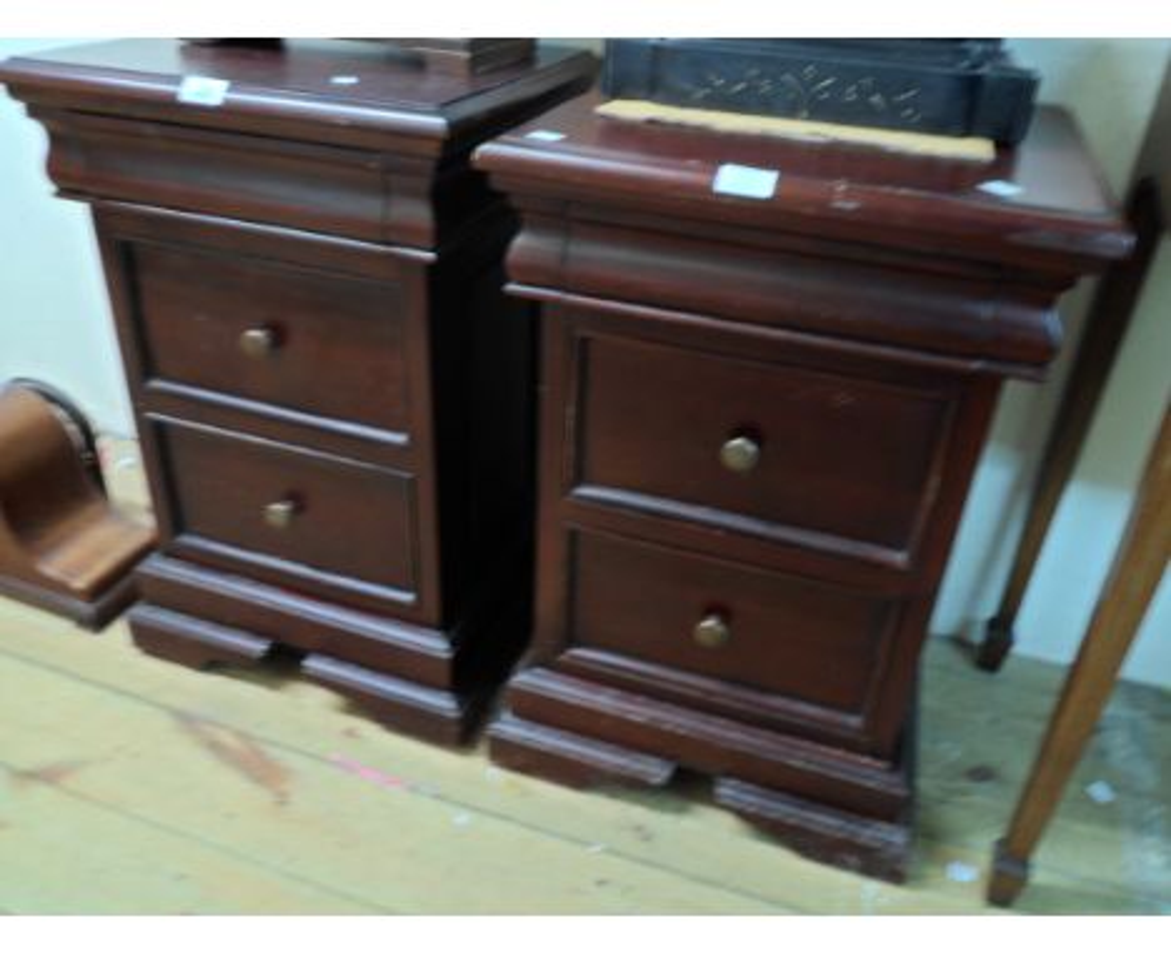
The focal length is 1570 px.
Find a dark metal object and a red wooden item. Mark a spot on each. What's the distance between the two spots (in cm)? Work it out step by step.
Dark metal object: pixel (834, 81), depth ≈ 126.8 cm
Red wooden item: pixel (764, 444), depth ≈ 131.5 cm
Offset in the image plane ≈ 29.7 cm
Depth offset = 131.5 − 126.8 = 4.7 cm
Straight-line distance = √(offset in the image plane² + depth offset²) = √(29.7² + 4.7²) = 30.1 cm
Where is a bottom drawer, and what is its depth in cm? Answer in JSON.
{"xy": [729, 621], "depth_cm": 141.6}
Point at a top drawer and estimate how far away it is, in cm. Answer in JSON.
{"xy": [759, 444], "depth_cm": 131.5}
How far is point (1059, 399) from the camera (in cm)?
160.7
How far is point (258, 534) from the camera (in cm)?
159.1
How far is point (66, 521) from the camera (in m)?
1.771
